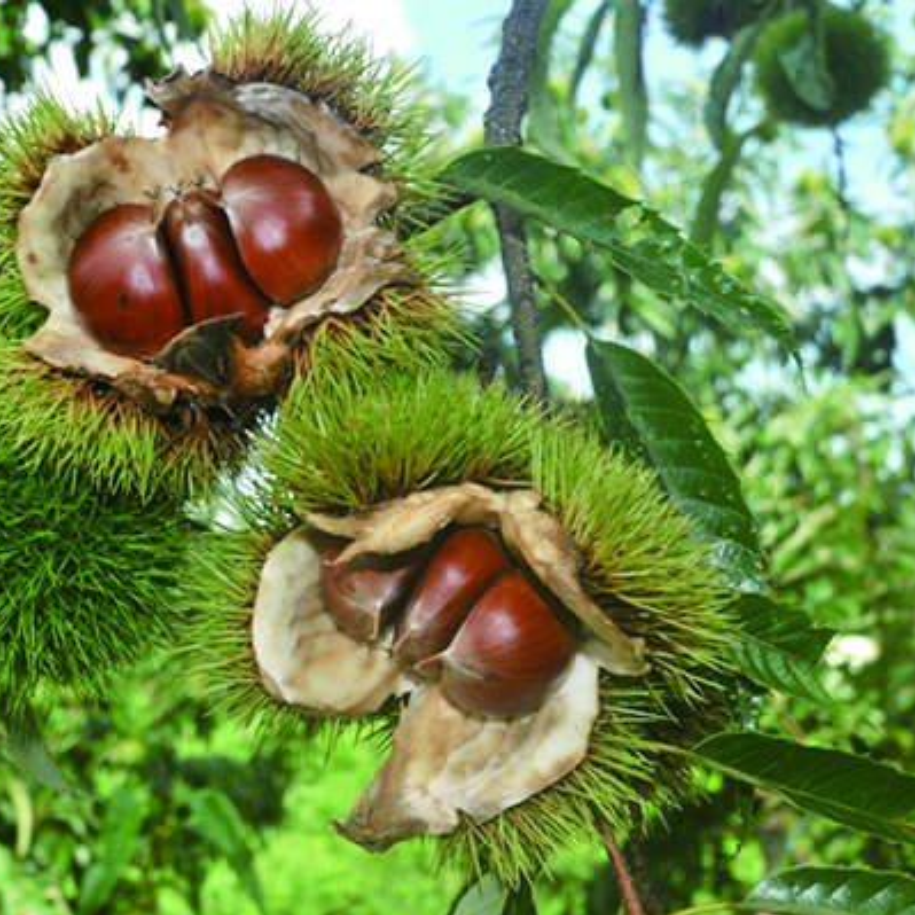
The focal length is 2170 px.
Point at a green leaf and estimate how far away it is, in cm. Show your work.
Location: (618, 235)
Edge pixels: (462, 157), (796, 345)
Apparent span = √((796 - 462)² + (345 - 157)²) = 383 px
Real span ≈ 8.0 cm
Depth = focal length × real span / apparent span = 2170 × 8.0 / 383 = 45.3 cm
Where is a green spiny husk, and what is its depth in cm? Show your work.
Location: (579, 494)
Edge pixels: (271, 434), (712, 728)
Apparent span = √((712 - 271)² + (728 - 434)²) = 530 px
Real span ≈ 9.9 cm
Depth = focal length × real span / apparent span = 2170 × 9.9 / 530 = 40.5 cm
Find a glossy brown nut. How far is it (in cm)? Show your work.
Location: (124, 283)
Edge pixels: (108, 209), (145, 356)
Apparent span = √((145 - 108)² + (356 - 209)²) = 152 px
Real span ≈ 3.1 cm
Depth = focal length × real span / apparent span = 2170 × 3.1 / 152 = 44.3 cm
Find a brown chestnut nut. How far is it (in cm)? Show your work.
Location: (505, 652)
Edge pixels: (459, 705), (546, 601)
Apparent span = √((546 - 459)² + (705 - 601)²) = 136 px
Real span ≈ 2.5 cm
Depth = focal length × real span / apparent span = 2170 × 2.5 / 136 = 39.9 cm
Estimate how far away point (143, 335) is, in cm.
44.3
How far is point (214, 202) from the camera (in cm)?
44.9
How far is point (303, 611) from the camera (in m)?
0.419
